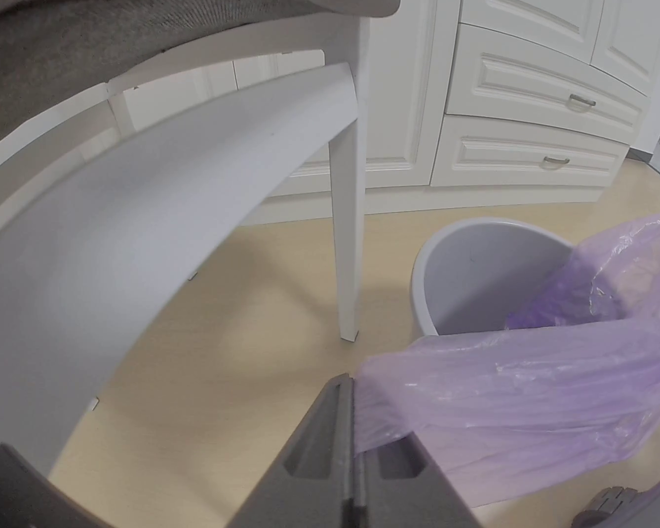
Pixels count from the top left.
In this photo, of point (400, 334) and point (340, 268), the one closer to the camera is point (340, 268).
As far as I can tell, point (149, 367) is 39cm from the camera.
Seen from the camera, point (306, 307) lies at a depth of 47cm.
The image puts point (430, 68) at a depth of 37cm.
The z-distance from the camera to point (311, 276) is 52cm.
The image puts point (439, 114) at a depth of 45cm.
